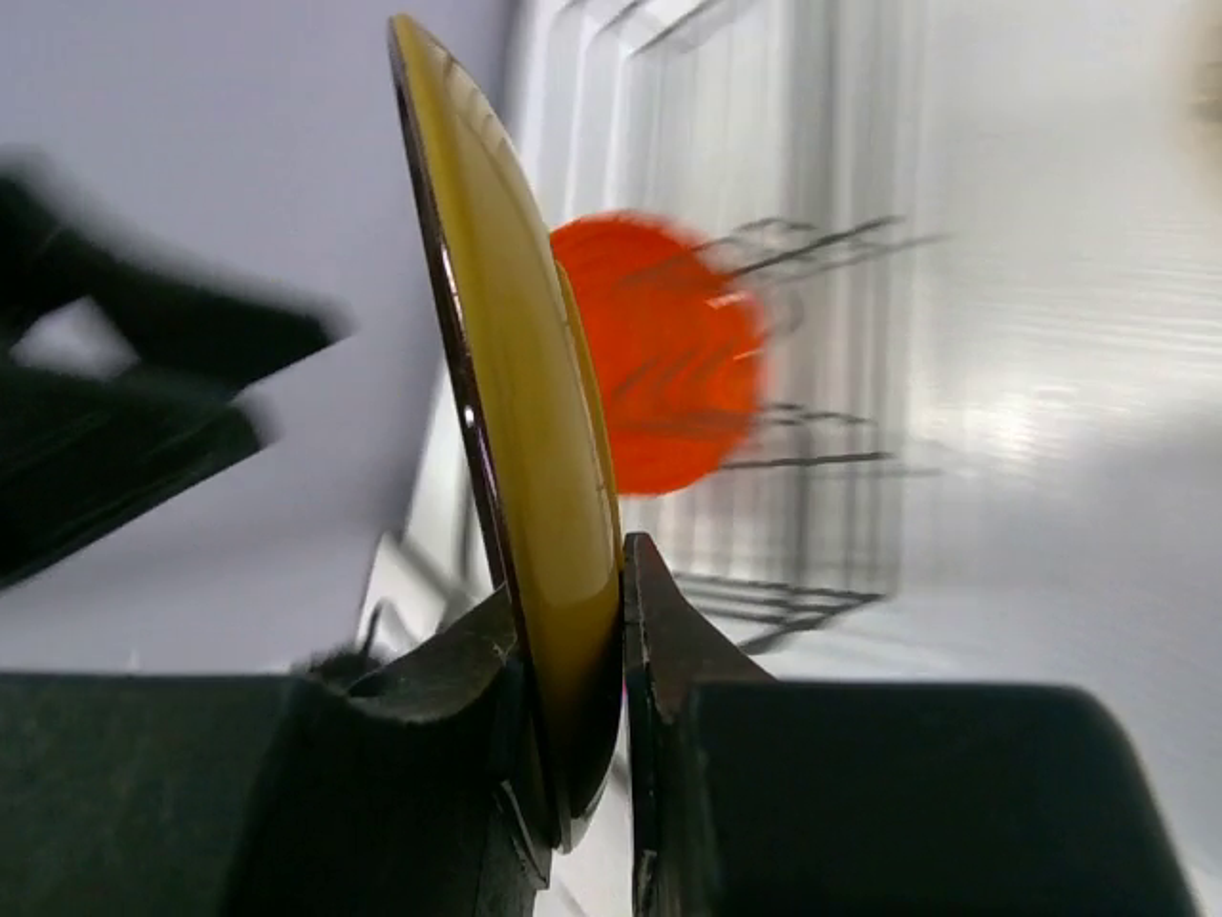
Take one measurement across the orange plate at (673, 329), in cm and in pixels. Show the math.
Physical size: about 14.3 cm
Edges: (638, 215), (708, 473)
Size in pixels = sqrt((708 - 638)^2 + (473 - 215)^2) = 267 px
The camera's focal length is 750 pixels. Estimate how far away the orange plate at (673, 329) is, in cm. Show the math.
Depth = focal length * physical size / size in pixels = 750 * 14.3 / 267 = 40.2 cm
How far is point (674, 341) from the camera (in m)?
0.393
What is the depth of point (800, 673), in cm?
36.9
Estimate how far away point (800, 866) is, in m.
0.029
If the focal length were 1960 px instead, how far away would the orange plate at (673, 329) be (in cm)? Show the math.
Depth = focal length * physical size / size in pixels = 1960 * 14.3 / 267 = 105.0 cm
